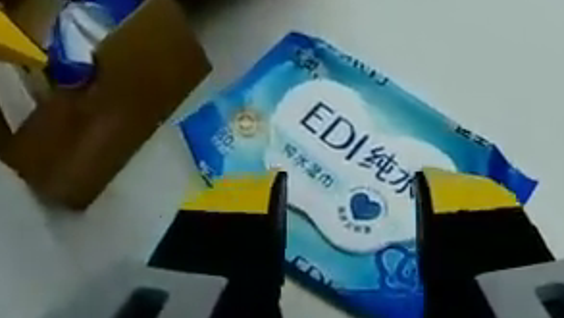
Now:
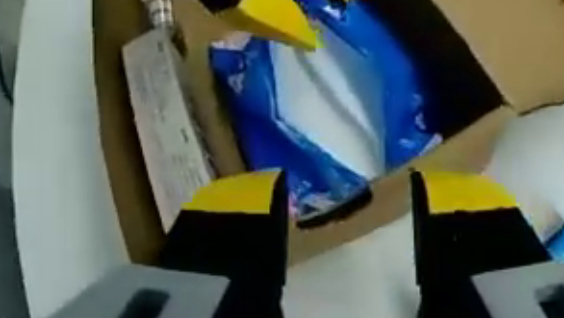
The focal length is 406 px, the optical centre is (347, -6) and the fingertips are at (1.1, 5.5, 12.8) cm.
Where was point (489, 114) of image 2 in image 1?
out of view
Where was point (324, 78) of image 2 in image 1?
[92, 34]
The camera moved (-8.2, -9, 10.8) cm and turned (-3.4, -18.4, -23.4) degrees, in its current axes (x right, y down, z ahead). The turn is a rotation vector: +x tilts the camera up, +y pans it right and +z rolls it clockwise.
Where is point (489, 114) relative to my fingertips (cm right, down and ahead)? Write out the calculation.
In image 1: out of view, so can't triangulate
Depth ~ 14.1 cm
Right of the camera ~ 5.3 cm
Down from the camera ~ 4.5 cm
Offset = (right, down, depth) - fingertips = (5.3, 4.5, 14.1) - (1.1, 5.5, 12.8) = (4.2, -1.0, 1.3) cm
Between the fingers? maybe
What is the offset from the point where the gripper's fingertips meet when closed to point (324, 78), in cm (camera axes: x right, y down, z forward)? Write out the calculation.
In image 1: (92, 34)
Lens distortion: too large to triangulate
Depth ~ 20.0 cm
Right of the camera = (x - centre x) * depth / focal length = (324 - 347) * 20.0 / 406 = -1.1 cm
Down from the camera = (y - centre y) * depth / focal length = (78 - (-6)) * 20.0 / 406 = 4.1 cm
Offset = (right, down, depth) - fingertips = (-1.1, 4.1, 20.0) - (1.1, 5.5, 12.8) = (-2.2, -1.4, 7.2) cm
Between the fingers? no
